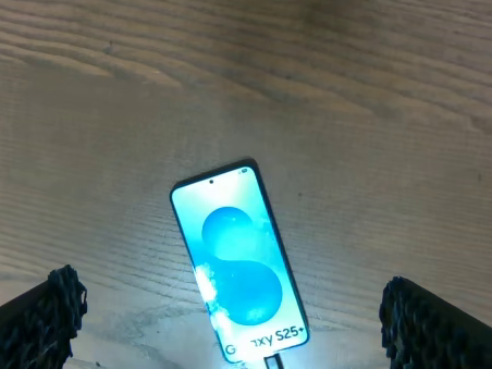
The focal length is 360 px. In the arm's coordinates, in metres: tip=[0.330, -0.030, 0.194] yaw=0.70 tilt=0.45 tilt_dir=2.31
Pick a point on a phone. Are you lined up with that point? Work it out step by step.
Phone: at (224, 217)
Going straight down, the gripper lands at: (235, 212)
Gap right in the image: about -0.008 m
Gap up in the image: about -0.004 m
Image right, in the arm's axes = (cos(yaw), sin(yaw)) = (cos(0.70), sin(0.70)) = (0.765, 0.644)
Image up, in the arm's axes = (-sin(yaw), cos(yaw)) = (-0.644, 0.765)
Move = gap right * image right + gap up * image up = -0.008 * (0.765, 0.644) + (-0.004) * (-0.644, 0.765) = (-0.004, -0.008) m
New position = tip + move = (0.330, -0.030) + (-0.004, -0.008) = (0.326, -0.038) m
Length of the move = sqrt((-0.004)^2 + (-0.008)^2) = 0.009 m
Lined up (within 0.02 m)? 0.009 < 0.02, so yes
